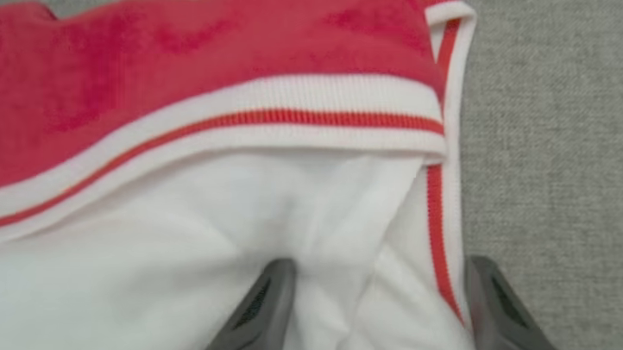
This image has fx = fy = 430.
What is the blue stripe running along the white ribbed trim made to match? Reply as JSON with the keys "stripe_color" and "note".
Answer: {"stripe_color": "red", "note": "The stripe on the white ribbed trim is red, not blue, and it is similar in colour to the red fabric beside it."}
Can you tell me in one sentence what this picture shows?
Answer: A close-up shows a red and white garment with striped ribbed trim lying on a grey woven surface, with two dark gripper fingers at the bottom edge.
Estimate depth: point (x=330, y=231). Answer in m.
Answer: 0.10
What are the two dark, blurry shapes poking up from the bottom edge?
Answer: They look like the fingers of the gripper that the camera is mounted on.
